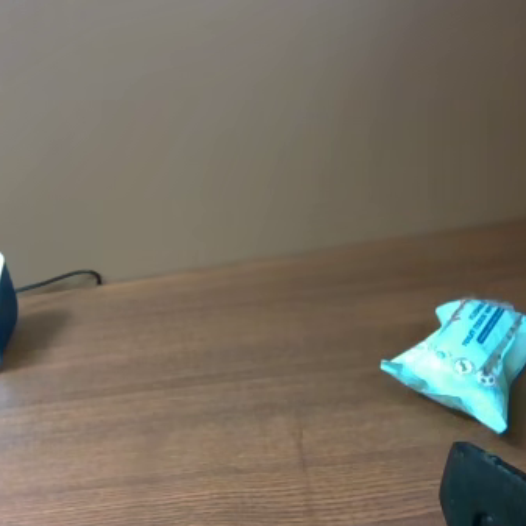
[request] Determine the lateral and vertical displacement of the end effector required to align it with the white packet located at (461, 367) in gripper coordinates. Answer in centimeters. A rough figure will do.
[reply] Right by 17 centimeters; down by 12 centimeters.
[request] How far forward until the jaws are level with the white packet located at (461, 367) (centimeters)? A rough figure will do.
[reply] 21 centimeters.
